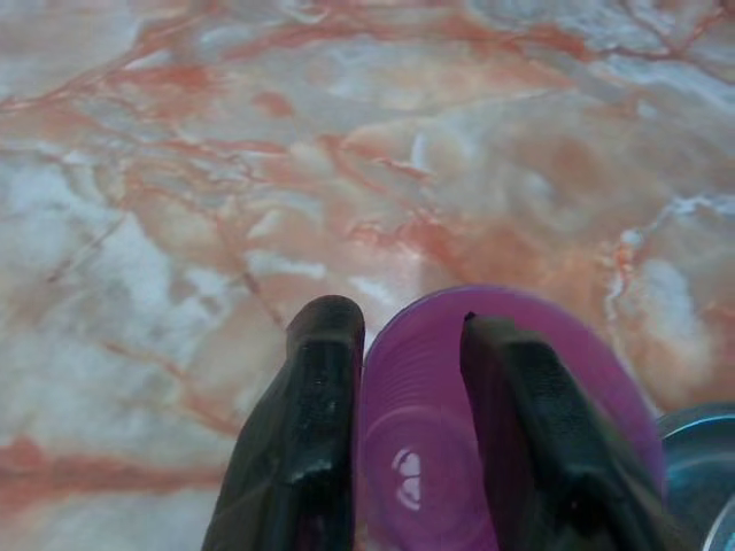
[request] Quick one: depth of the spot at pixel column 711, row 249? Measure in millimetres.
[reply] Approximately 288 millimetres.
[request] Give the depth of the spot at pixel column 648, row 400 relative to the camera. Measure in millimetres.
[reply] It's roughly 221 millimetres from the lens.
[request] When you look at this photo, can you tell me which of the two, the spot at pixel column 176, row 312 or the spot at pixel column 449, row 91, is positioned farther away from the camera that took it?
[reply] The spot at pixel column 449, row 91 is farther.
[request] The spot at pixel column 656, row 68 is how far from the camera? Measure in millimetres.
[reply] About 408 millimetres.
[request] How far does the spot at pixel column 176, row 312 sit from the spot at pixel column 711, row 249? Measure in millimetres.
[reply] Looks like 311 millimetres.
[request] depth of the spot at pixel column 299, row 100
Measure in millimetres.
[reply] 296 millimetres from the camera.
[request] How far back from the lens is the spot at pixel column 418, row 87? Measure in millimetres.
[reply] The spot at pixel column 418, row 87 sits about 327 millimetres away.
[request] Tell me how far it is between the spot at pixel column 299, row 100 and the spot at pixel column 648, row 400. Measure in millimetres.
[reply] I get 259 millimetres.
